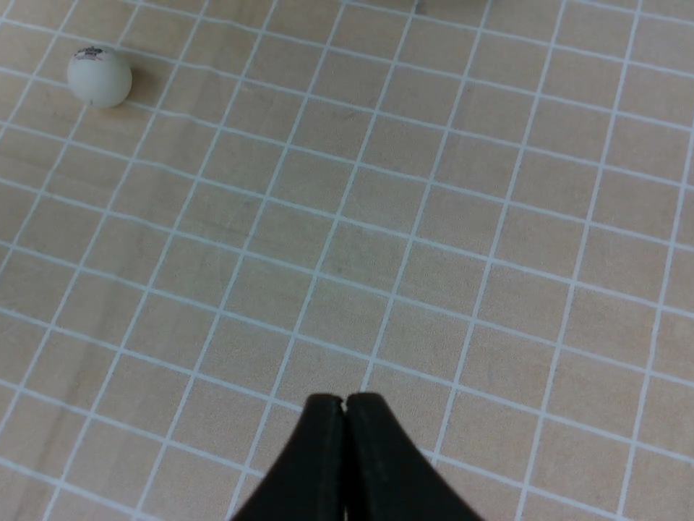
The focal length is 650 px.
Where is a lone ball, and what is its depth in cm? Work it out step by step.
Position in the image: (100, 77)
Opposite edges: (83, 101), (116, 52)
Apparent size = √((116 - 83)² + (101 - 52)²) = 59 px
Real size ≈ 3.8 cm
Distance = focal length · real size / apparent size = 650 · 3.8 / 59 = 41.9 cm
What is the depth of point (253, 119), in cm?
43.6
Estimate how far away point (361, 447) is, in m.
0.094
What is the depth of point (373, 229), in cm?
40.3
